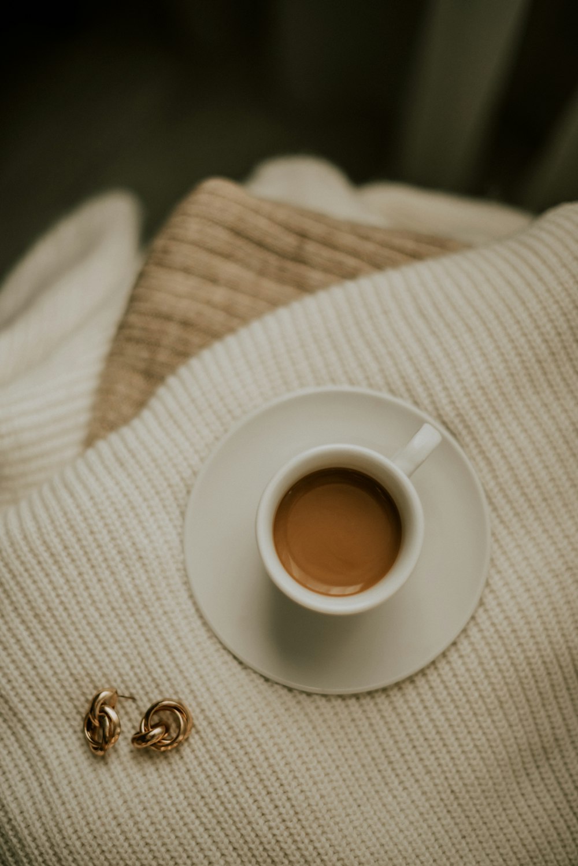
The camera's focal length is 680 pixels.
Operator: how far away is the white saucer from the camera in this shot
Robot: Roughly 27.1 cm
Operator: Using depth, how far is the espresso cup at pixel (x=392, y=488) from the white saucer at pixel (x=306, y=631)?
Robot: Roughly 6.9 cm
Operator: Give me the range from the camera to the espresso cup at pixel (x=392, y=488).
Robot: Roughly 25.2 cm
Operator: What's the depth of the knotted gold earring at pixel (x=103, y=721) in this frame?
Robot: Roughly 26.6 cm
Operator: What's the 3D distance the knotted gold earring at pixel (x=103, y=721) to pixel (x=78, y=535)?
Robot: Roughly 7.3 cm
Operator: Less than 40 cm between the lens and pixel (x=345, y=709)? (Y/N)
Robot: Y
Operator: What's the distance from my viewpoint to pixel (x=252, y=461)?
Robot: Roughly 28.3 cm
